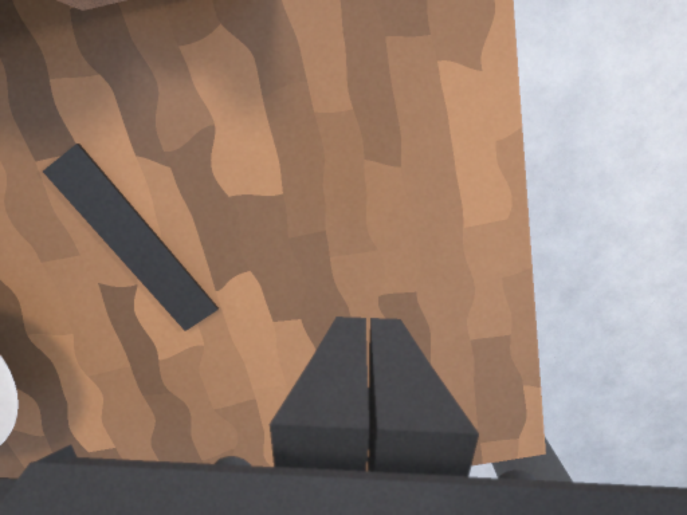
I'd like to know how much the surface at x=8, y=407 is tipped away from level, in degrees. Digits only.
42
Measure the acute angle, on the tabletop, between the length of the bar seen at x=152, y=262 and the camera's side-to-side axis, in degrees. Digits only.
56
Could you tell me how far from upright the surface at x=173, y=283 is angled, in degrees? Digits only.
90
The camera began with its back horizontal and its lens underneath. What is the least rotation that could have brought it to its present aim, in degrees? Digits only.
19
